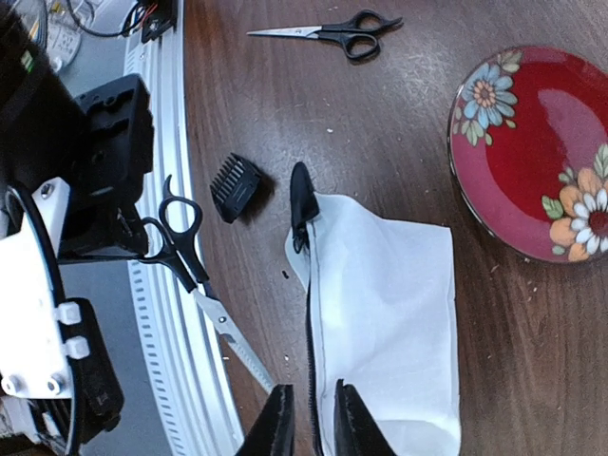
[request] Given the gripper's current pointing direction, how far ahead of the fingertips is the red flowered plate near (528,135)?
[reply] 0.133 m
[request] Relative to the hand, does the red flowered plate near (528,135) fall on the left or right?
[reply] Right
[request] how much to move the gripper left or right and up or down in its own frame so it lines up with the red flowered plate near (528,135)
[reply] 0.153 m to the right, 0.071 m up
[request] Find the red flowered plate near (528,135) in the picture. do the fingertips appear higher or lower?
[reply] Lower
